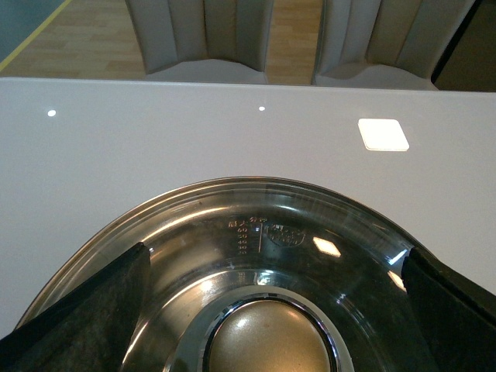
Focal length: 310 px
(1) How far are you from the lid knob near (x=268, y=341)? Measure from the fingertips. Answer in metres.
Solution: 0.03
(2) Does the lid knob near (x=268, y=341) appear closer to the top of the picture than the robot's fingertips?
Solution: no
